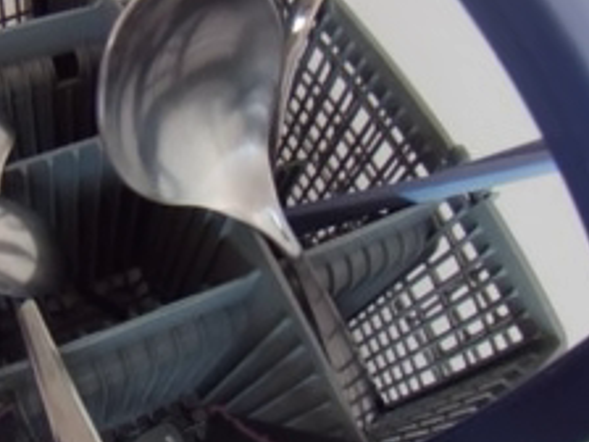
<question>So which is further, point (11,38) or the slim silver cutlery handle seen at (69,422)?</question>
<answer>Point (11,38), it's more distant.</answer>
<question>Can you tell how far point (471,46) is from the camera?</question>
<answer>The depth is 41.6 centimeters.</answer>
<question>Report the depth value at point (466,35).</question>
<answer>Somewhere near 42.1 centimeters.</answer>
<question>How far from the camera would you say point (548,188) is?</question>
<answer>Estimated at 37.0 centimeters.</answer>
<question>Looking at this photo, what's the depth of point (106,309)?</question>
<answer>Maybe 21.9 centimeters.</answer>
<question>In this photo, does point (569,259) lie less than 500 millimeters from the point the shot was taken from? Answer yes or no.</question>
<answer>yes</answer>
